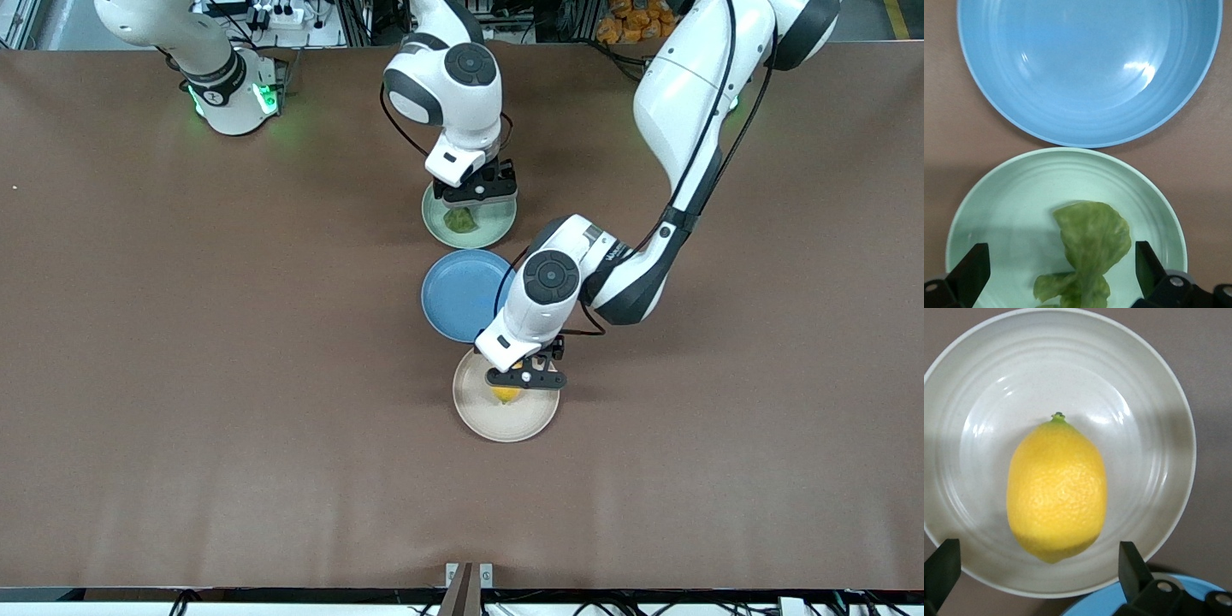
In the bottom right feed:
[request] How far are the tips of the gripper jaws from the lemon near (1056, 490)? Roughly is fine.
[reply] My estimate: 48 mm.
